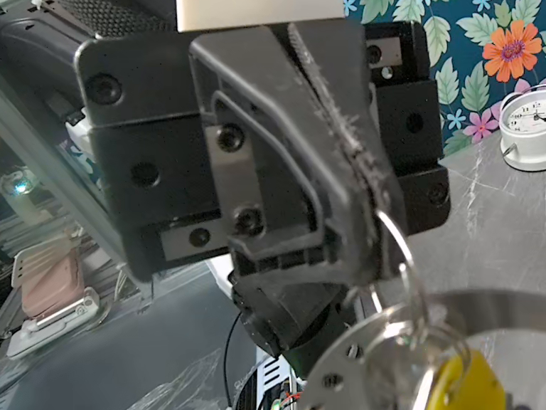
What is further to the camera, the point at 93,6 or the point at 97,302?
the point at 97,302

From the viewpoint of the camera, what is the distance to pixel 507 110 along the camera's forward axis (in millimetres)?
599

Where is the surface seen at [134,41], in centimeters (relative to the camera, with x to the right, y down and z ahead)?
(-3.3, -4.0, 14.0)

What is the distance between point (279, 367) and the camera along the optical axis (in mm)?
556

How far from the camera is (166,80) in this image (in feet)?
0.466

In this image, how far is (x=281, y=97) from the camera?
10.3cm

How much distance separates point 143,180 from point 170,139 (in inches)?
0.53

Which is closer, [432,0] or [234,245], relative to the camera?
[234,245]

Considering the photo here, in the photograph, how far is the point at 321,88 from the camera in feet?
0.373

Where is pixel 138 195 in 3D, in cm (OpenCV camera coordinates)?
(-3.4, -0.3, 15.7)

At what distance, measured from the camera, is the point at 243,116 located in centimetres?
11.4

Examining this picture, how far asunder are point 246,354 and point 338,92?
0.520 m

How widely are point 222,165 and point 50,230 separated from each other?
112.2 cm

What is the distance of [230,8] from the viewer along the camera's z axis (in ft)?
0.478

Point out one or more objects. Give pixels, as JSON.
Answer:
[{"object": "split ring", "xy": [400, 254]}]

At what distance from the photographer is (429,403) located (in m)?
0.092

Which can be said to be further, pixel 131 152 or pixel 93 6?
pixel 93 6

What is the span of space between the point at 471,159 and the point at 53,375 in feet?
2.008
